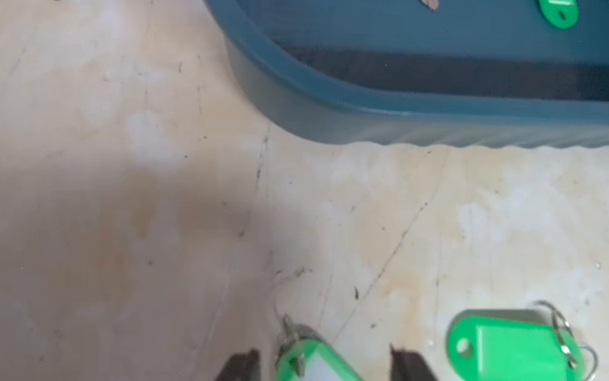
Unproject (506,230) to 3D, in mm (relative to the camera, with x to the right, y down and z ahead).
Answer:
(82, 14, 167)

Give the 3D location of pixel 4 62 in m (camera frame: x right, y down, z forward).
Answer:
(-0.104, -0.042, 0.144)

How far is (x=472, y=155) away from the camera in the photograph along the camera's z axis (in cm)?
17.0

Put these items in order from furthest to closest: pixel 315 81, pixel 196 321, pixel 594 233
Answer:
pixel 594 233, pixel 196 321, pixel 315 81

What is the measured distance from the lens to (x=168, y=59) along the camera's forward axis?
0.154m

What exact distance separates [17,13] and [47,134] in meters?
0.045

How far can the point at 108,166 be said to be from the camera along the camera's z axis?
144 millimetres

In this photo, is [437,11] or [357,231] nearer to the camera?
[357,231]

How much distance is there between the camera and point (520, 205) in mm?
170

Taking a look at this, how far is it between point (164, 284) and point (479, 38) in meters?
0.162

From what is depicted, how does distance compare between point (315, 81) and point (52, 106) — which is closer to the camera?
point (315, 81)

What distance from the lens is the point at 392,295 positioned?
6.06 inches

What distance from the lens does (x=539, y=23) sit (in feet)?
0.614

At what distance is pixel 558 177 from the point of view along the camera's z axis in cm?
17.6

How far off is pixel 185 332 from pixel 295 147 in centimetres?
7.0

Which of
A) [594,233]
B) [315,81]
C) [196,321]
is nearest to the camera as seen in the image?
[315,81]

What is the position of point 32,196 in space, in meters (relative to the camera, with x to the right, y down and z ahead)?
(-0.088, 0.001, 0.138)

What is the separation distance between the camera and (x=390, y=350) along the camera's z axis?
0.150 meters

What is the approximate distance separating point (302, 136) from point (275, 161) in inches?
0.53

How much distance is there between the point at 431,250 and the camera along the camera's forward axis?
160mm

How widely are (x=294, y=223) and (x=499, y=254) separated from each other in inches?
3.26

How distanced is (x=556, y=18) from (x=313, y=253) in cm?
15.7
